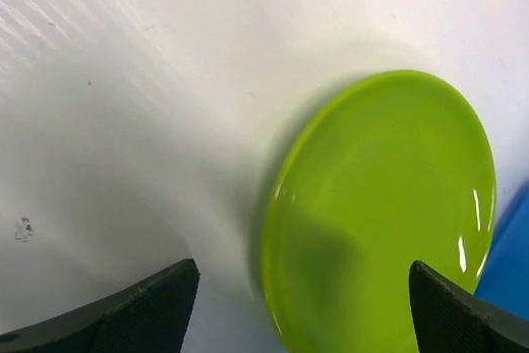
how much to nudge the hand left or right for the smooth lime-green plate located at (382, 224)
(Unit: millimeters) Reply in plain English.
About 38 millimetres right, I think.
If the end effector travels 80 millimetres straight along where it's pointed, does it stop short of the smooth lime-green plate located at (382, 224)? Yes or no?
no
